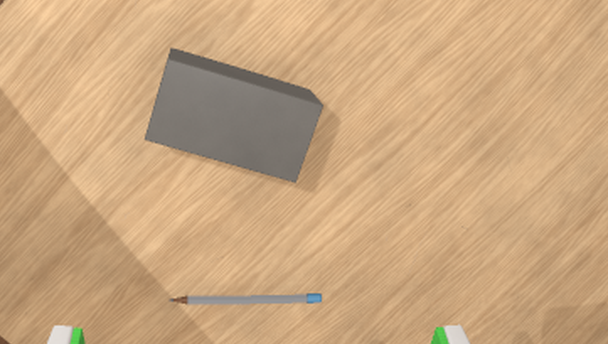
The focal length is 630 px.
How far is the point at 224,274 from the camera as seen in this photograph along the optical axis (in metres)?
0.492

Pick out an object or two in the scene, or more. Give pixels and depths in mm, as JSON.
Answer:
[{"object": "block", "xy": [233, 115], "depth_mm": 399}, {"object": "pencil", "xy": [250, 299], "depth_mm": 495}]

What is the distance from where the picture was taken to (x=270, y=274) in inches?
19.62

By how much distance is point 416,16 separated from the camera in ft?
1.476

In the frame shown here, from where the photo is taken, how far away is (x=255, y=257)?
1.612 ft

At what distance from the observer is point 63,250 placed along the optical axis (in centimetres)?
46.4

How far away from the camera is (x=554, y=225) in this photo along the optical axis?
529 mm

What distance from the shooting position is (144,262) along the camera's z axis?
1.568 ft

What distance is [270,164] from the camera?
0.413m
